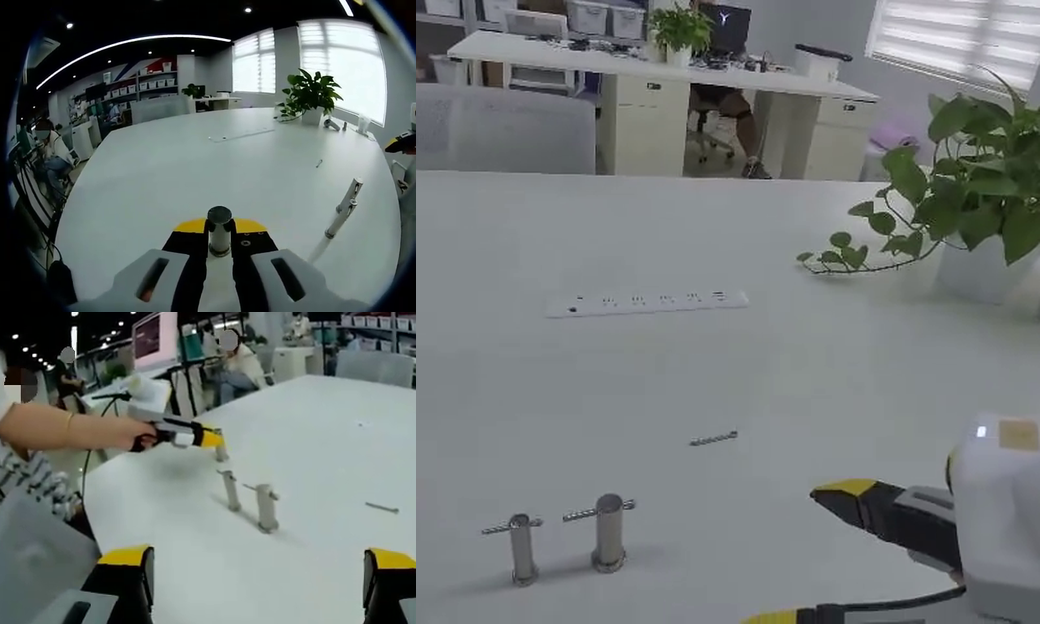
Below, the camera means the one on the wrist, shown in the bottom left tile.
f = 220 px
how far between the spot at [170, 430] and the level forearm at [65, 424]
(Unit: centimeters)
18.7
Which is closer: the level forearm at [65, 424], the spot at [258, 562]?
spot at [258, 562]
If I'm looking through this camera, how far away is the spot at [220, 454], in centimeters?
43.7
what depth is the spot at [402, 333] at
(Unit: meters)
2.564
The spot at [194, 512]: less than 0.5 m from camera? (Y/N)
Y
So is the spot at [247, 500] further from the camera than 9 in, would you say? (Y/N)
Y
